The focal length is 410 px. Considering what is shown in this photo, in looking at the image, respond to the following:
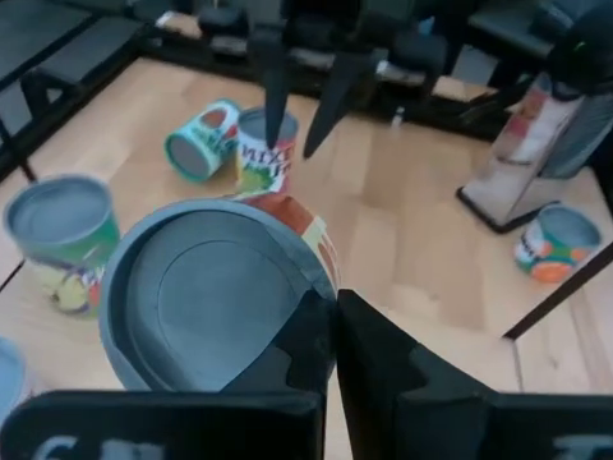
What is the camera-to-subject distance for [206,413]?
0.035 meters

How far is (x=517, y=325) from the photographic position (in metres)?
0.342

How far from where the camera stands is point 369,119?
24.65 inches

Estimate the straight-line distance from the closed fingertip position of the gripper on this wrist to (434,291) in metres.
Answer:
0.343

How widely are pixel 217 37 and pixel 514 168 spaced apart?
13.36 inches

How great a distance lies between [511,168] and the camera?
1.523ft

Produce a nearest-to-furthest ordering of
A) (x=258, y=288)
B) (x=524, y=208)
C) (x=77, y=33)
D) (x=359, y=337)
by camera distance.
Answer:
(x=359, y=337) → (x=258, y=288) → (x=524, y=208) → (x=77, y=33)

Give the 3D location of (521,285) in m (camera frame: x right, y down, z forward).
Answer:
(0.232, 0.060, 0.453)

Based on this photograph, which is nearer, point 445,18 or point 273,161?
point 273,161

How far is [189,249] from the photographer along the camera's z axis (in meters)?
0.118

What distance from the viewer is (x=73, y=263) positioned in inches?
9.96

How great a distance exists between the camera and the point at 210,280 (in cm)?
11.8

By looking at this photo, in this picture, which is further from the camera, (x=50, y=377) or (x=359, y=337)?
(x=50, y=377)

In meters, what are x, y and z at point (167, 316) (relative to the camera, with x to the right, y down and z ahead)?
(-0.041, 0.025, 0.120)

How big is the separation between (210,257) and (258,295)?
1.8 centimetres

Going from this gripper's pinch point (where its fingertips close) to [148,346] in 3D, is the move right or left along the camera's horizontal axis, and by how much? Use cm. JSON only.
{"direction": "left", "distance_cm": 5.2}

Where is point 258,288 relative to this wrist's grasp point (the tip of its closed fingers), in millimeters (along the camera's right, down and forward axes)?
(-19, -4, 7)

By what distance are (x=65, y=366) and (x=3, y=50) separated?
262.2 cm

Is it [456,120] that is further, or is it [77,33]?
[77,33]

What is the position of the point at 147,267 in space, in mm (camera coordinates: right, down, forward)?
(-47, 11, 119)

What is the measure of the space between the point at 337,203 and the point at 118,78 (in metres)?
0.379

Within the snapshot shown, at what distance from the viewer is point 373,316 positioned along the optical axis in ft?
0.290

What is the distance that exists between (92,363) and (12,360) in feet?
0.208

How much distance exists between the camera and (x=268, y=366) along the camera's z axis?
65 mm

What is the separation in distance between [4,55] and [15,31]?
0.292 m

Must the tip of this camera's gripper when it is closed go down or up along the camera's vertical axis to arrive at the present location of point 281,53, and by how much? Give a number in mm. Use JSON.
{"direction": "up", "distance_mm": 151}

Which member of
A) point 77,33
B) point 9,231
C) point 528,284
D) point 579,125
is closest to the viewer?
point 9,231
